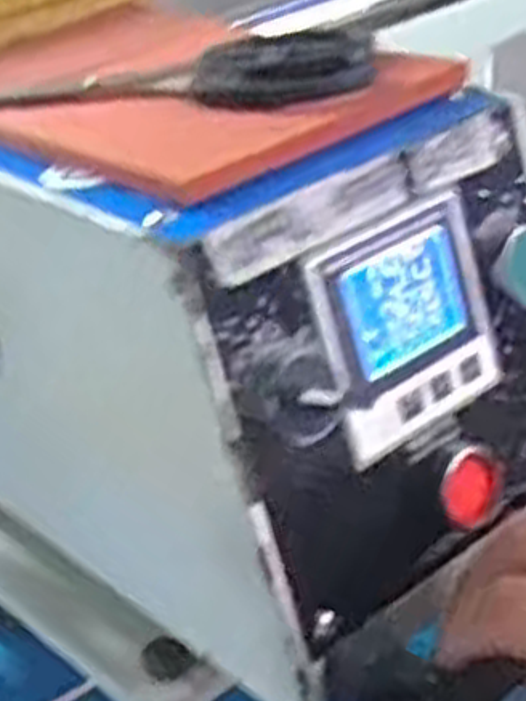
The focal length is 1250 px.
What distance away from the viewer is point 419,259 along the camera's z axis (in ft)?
1.340

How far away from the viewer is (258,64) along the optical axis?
44.3 centimetres

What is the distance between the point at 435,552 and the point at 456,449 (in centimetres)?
3.5

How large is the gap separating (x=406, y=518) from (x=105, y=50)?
0.781ft

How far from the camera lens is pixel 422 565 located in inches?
16.43

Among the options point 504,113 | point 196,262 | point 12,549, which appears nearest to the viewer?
point 196,262

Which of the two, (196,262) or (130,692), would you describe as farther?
(130,692)

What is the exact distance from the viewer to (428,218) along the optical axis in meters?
0.413

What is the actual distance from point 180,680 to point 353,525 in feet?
0.334

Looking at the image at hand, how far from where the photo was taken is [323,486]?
41.3 cm

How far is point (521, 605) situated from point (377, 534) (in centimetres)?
7.2

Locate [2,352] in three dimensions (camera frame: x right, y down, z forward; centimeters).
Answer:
(-9.8, 0.1, 46.7)

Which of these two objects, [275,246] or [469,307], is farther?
[469,307]

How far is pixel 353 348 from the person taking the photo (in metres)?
0.392

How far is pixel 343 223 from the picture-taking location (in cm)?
38.8

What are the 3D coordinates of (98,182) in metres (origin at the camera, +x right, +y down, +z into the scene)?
(-0.053, -0.054, 0.398)

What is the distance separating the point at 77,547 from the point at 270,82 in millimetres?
193

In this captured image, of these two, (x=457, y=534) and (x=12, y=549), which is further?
(x=12, y=549)

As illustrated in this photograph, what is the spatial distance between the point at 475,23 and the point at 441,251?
69.6 centimetres

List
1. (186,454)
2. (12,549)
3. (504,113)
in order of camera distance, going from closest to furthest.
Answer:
(186,454) < (504,113) < (12,549)

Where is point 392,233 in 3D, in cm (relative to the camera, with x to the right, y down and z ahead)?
(4.2, -3.8, 40.2)

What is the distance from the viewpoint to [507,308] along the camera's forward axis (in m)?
0.442

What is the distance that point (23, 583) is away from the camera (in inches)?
20.58
